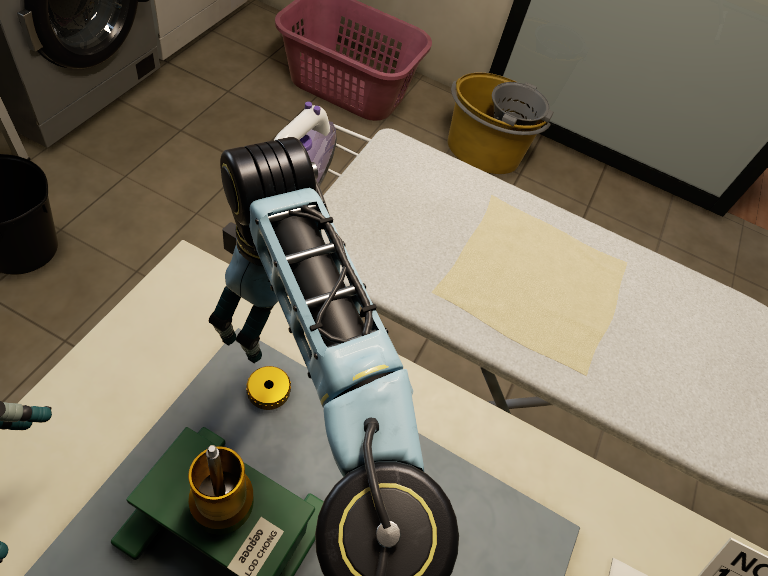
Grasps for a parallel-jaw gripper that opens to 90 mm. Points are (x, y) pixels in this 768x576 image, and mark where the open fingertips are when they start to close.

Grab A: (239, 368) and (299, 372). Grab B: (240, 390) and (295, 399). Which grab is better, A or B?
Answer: B

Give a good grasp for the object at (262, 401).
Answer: [[239, 390], [297, 389]]

